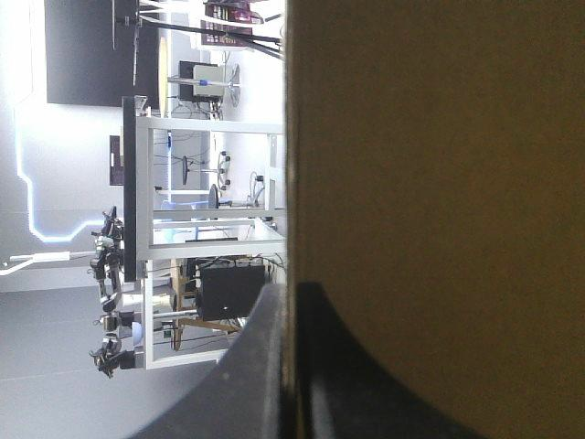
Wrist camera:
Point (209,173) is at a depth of 510 centimetres.
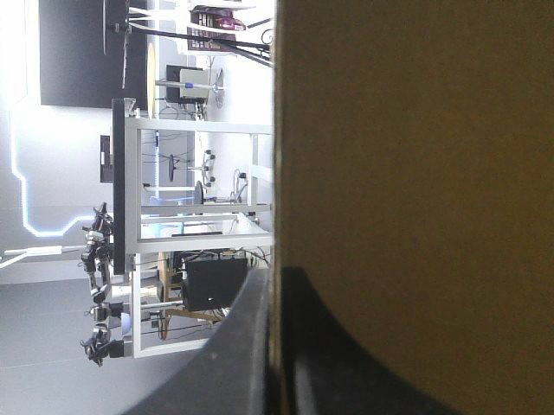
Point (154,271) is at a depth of 383 centimetres.
